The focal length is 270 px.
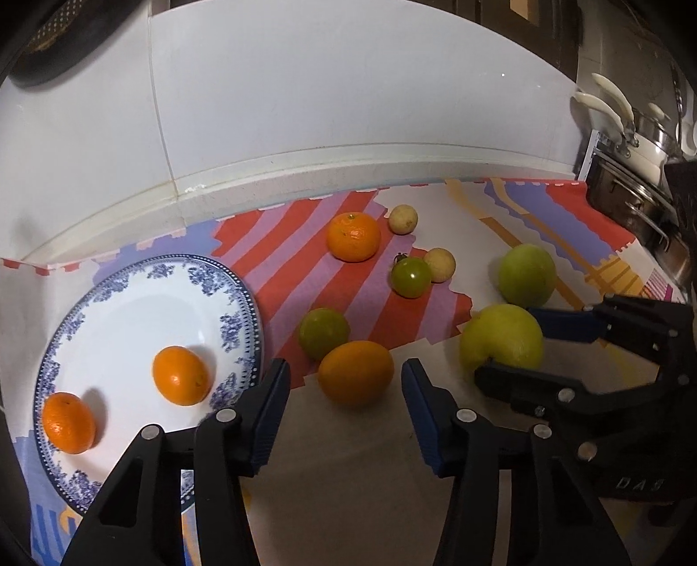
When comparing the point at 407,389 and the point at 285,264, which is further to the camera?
the point at 285,264

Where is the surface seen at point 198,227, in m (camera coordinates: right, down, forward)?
(-0.152, -0.058, 0.242)

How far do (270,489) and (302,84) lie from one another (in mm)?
309

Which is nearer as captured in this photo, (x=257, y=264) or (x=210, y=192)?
(x=257, y=264)

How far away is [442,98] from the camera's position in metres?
0.255

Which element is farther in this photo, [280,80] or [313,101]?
[313,101]

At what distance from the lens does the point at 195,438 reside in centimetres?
5.9

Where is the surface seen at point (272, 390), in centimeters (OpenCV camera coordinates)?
(-2.7, 3.8, 8.8)

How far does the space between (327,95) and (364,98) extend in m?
0.040

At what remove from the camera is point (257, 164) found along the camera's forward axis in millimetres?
247

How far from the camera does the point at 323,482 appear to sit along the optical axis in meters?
0.100

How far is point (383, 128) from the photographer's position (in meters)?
0.266

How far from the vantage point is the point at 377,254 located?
0.224 metres

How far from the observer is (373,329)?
168 mm

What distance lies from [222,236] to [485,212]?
0.968 feet

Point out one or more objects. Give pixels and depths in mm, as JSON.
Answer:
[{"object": "plate", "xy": [243, 300], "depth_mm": 167}, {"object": "orange", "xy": [354, 372], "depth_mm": 117}]

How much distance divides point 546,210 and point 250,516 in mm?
480

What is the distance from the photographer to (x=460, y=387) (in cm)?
13.7
